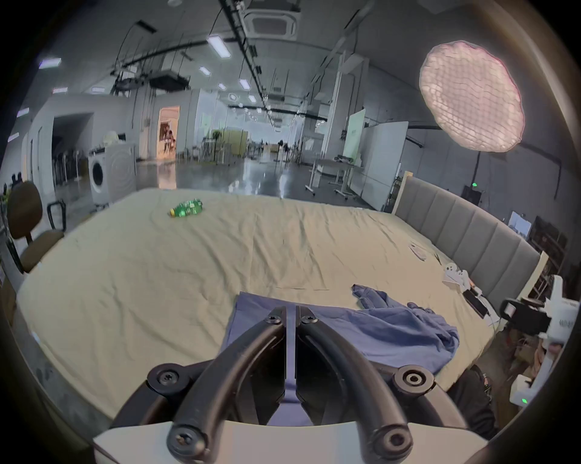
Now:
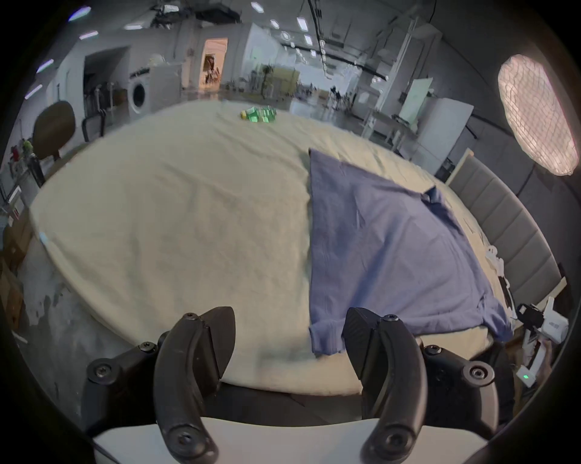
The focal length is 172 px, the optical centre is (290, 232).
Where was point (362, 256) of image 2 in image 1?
hidden
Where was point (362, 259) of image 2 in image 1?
hidden
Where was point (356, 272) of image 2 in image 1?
hidden
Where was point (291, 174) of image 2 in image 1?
[193, 289]
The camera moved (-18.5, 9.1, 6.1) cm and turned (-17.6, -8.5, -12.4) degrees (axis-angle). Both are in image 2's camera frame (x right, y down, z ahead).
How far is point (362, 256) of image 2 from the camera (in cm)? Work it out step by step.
In image 1: hidden, so can't triangulate
Estimated depth ≈ 23.8 cm
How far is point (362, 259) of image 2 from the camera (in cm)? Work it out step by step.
In image 1: hidden, so can't triangulate
Estimated depth ≈ 23.5 cm
